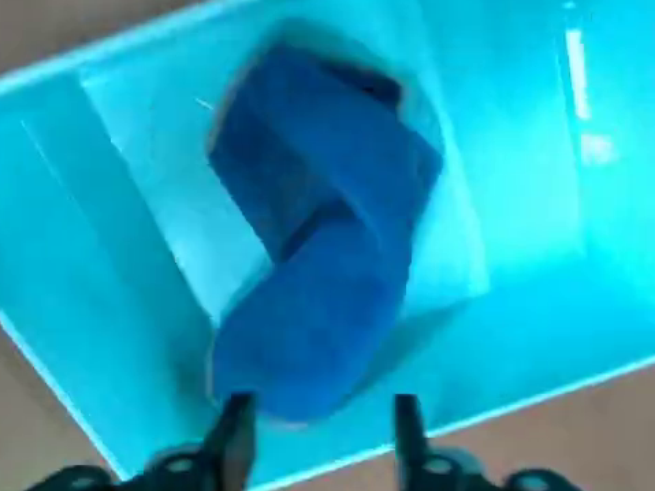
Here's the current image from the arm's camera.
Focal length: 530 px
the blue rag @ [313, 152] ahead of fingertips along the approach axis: 13.9 centimetres
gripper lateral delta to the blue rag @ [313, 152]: left by 1.5 centimetres
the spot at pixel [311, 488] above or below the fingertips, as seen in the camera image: below
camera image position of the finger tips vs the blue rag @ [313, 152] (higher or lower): lower
